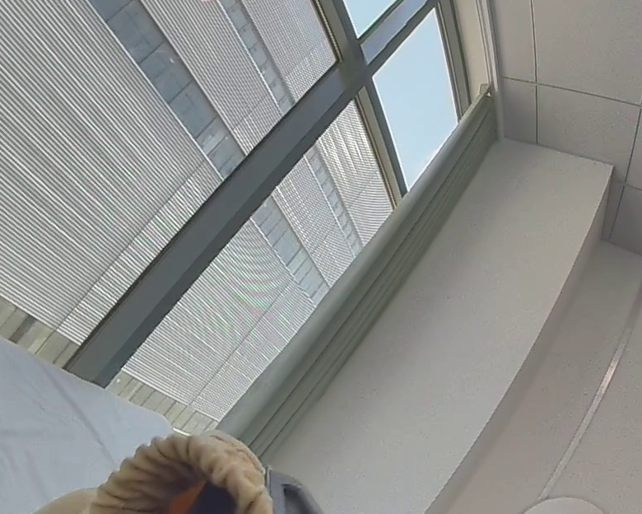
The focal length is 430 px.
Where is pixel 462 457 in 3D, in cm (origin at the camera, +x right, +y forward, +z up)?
(66.5, 183.3, -90.3)

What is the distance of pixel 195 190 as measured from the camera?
1477mm

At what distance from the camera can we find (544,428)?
7.911 feet

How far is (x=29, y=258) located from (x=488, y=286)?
6.997 feet

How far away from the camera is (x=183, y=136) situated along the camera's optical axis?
1.356 metres

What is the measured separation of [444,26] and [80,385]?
2527 mm

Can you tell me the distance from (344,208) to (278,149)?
0.587 metres

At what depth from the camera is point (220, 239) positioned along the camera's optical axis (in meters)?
1.461

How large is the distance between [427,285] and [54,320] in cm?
187.2

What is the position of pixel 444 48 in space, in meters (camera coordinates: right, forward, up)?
(0.771, 2.403, 1.235)

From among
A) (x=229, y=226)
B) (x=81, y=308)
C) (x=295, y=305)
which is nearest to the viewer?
(x=81, y=308)

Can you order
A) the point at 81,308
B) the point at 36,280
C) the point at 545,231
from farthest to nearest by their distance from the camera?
1. the point at 545,231
2. the point at 81,308
3. the point at 36,280

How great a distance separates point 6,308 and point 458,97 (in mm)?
2736

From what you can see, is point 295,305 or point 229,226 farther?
point 295,305

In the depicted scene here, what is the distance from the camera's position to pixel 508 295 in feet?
7.239

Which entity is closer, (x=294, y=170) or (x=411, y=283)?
(x=294, y=170)

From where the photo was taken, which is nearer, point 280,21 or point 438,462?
point 280,21

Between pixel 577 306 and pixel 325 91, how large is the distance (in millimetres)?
2265

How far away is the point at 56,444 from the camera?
2.308ft

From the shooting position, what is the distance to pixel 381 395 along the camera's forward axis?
2103mm

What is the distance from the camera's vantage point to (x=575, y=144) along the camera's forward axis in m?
2.453

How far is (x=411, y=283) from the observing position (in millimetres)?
2416

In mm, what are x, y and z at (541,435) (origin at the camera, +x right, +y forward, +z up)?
(1368, 2397, -1066)
